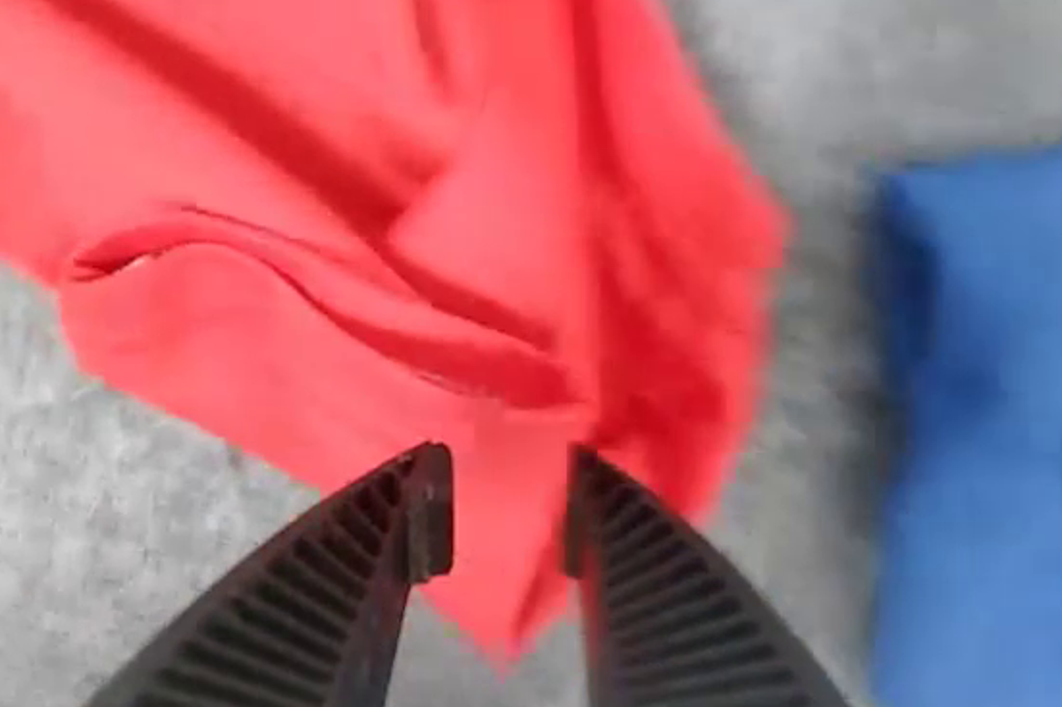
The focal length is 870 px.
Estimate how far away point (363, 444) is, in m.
0.181
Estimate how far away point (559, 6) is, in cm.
16.6
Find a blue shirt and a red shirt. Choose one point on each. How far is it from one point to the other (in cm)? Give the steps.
Blue shirt: pixel (1007, 447), depth ~ 18.2 cm
Red shirt: pixel (334, 157), depth ~ 17.1 cm
Offset across the image ~ 15.0 cm
Depth offset = 18.2 - 17.1 = 1.1 cm
Distance = sqrt(offset across the image**2 + depth offset**2) = sqrt(15.0**2 + 1.1**2) = 15.0 cm
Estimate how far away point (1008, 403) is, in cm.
18.0
